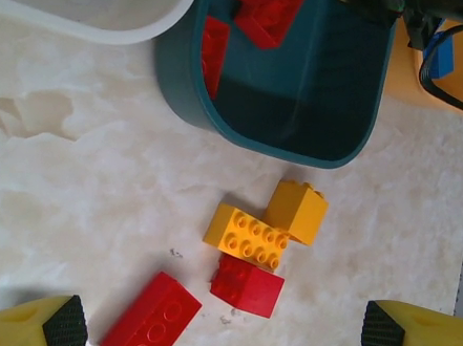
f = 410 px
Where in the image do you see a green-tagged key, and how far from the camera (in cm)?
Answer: I'd need a view that shows the green-tagged key, and this one doesn't.
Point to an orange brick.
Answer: [247, 237]
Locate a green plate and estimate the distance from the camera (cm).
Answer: There isn't a green plate in this view.
